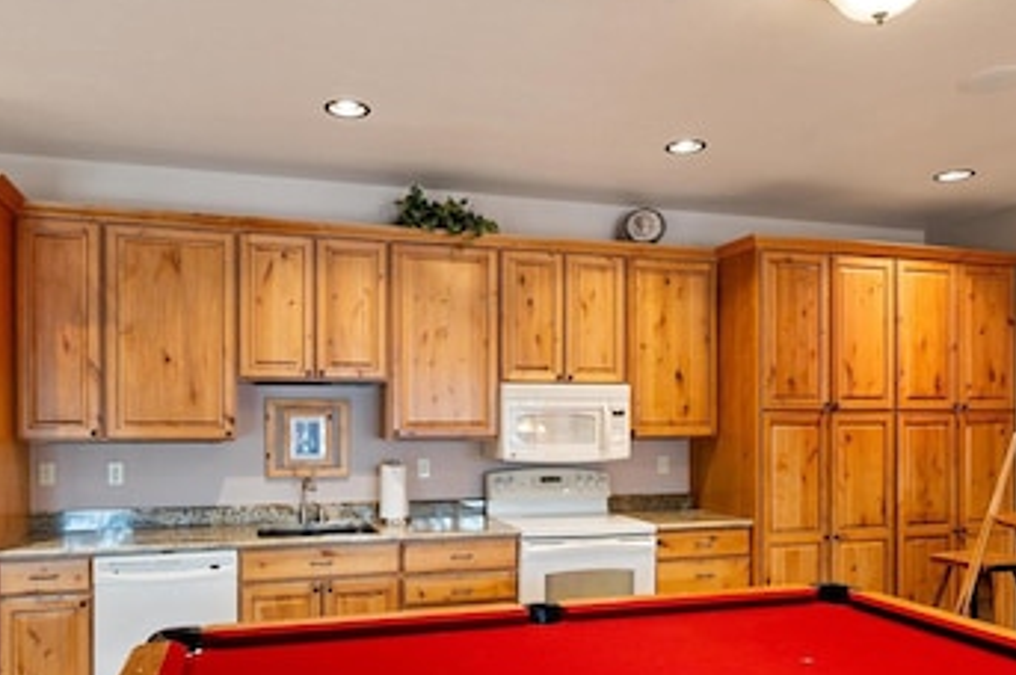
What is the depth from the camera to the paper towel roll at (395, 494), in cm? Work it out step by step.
Edge pixels: (393, 461), (393, 526)
Real span across the line of sight ≈ 34.0 cm
Span in pixels = 526 − 461 = 65 px
Focal length ≈ 800 px
Depth = focal length × real span ÷ span in pixels = 800 × 34.0 ÷ 65 = 418.5 cm
